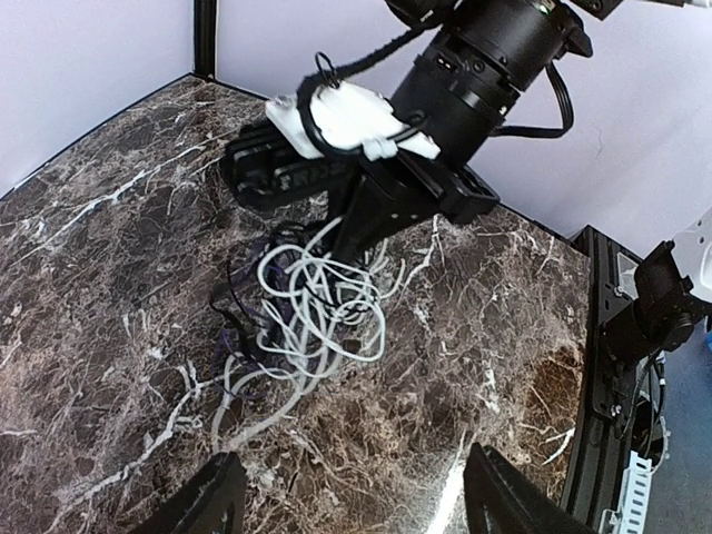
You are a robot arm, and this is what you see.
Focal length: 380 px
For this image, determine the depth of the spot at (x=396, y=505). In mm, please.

It's 251 mm away.

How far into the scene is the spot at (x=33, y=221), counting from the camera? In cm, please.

The spot at (x=33, y=221) sits about 33.4 cm away.

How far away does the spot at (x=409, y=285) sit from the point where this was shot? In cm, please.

Close to 37.9 cm.

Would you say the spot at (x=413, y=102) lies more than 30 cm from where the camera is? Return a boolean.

false

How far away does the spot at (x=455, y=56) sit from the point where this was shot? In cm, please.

16.3 cm, roughly.

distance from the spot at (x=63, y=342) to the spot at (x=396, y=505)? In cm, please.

roughly 31.2 cm

